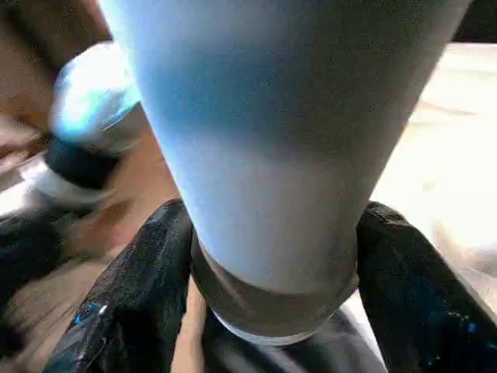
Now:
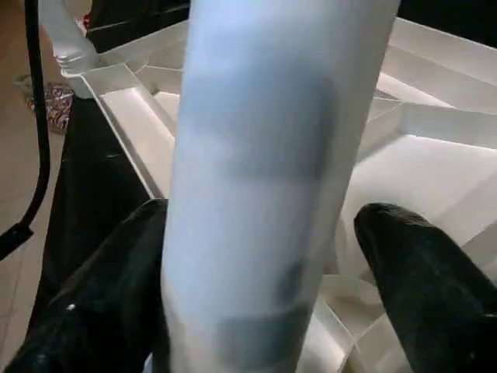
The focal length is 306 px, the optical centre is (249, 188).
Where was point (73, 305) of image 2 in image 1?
on the gripper
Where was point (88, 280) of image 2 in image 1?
on the gripper
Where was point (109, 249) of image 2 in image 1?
on the gripper
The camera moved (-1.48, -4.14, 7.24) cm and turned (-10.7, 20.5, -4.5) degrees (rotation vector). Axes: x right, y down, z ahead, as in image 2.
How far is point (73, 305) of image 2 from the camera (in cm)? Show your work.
Same point in image 1: it moves with the camera, so can't triangulate
Depth by eye ≈ 5.7 cm
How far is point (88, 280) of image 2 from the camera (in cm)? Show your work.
Same point in image 1: it moves with the camera, so can't triangulate
Depth by eye ≈ 6.2 cm
